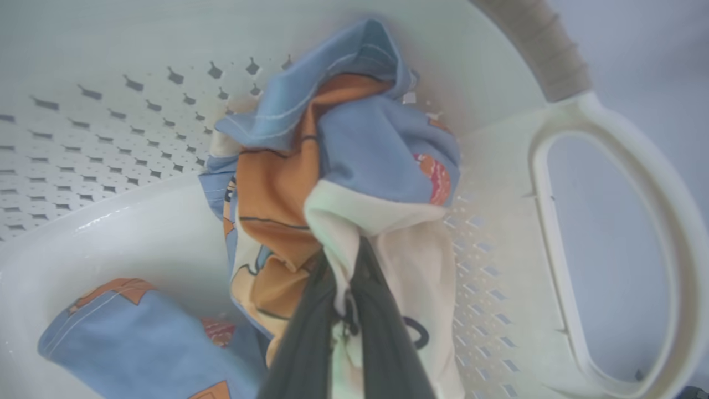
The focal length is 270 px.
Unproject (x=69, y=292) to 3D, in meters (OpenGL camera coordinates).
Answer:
(-0.178, -0.049, -0.157)

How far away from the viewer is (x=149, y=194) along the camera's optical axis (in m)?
0.148

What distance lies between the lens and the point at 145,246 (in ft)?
0.547

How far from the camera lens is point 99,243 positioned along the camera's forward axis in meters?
0.156

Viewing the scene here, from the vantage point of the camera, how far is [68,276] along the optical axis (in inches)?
6.10

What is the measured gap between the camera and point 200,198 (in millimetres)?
171

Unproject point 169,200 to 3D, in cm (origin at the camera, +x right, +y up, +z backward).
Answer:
(-11.2, 0.8, -15.9)

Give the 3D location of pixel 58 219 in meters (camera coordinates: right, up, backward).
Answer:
(-0.150, -0.003, -0.127)

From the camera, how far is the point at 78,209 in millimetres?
132

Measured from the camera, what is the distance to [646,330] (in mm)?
311

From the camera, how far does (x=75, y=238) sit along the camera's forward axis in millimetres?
146

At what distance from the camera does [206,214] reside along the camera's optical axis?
0.174m
